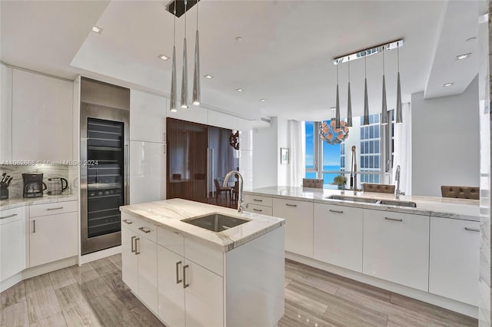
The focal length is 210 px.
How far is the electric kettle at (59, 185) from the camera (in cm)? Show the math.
Opposite edges: (47, 185), (68, 185)
Real size: about 30.6 cm
Size in the image = 68 - 47 = 21 px
Depth = focal length * real size / size in the image = 210 * 30.6 / 21 = 306.0 cm
